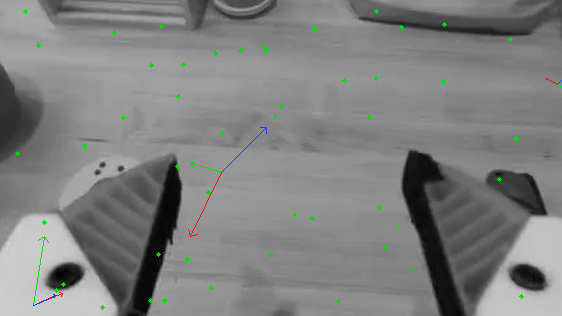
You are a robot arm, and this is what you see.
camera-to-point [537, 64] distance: 0.53m
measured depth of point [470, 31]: 0.56m
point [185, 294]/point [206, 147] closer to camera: Point [185, 294]
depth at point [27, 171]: 0.48m
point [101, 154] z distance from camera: 0.49m
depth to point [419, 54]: 0.55m
